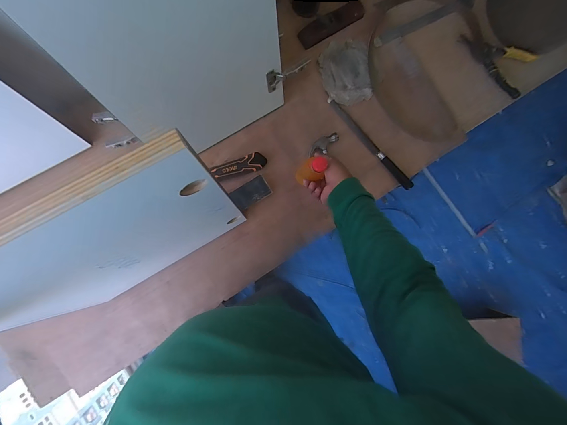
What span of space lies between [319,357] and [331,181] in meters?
0.355

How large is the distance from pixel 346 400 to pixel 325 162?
1.338ft

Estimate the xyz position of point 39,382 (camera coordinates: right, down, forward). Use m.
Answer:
(-0.573, 0.400, 0.610)

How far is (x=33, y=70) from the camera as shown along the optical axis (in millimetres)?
575

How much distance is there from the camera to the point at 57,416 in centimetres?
61.1

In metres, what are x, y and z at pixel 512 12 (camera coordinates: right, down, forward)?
(0.650, -0.569, 0.737)

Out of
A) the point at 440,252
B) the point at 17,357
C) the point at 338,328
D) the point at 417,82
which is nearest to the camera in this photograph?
the point at 17,357

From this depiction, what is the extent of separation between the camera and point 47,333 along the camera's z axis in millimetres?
608

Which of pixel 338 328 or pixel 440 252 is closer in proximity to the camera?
pixel 338 328

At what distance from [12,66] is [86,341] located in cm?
63.5

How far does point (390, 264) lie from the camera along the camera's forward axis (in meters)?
0.351

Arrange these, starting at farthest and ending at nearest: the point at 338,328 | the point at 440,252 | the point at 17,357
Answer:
the point at 440,252 > the point at 338,328 > the point at 17,357

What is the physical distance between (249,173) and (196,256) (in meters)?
0.254

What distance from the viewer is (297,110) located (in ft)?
2.299

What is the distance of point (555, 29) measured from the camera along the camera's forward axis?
2.245 feet

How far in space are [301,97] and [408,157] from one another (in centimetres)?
33.3

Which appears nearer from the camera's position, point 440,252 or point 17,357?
point 17,357

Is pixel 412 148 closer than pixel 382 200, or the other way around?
pixel 412 148

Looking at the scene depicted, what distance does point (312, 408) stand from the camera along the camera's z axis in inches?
6.90

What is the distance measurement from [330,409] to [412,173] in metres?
0.657

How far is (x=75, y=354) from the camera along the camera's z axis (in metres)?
0.626

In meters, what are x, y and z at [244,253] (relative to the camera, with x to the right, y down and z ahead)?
(-0.102, 0.106, 0.674)

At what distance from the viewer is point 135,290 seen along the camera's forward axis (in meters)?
0.637
